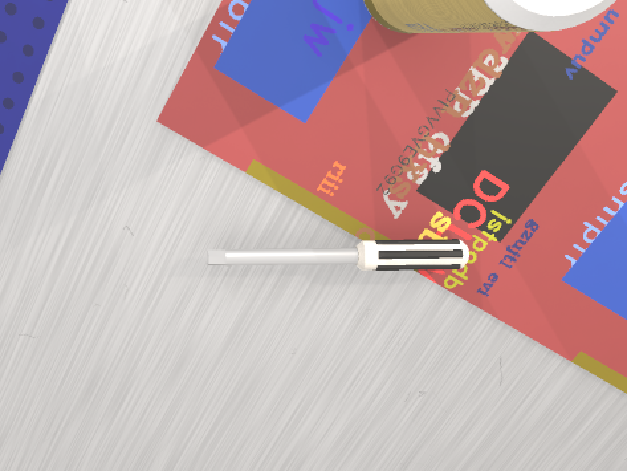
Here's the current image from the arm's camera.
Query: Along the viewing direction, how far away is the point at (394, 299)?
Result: Roughly 36 cm from the viewpoint.
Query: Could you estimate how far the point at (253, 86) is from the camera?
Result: About 31 cm.
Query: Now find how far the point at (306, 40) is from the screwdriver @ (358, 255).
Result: Estimated: 12 cm.
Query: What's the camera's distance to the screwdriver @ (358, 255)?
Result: 33 cm.
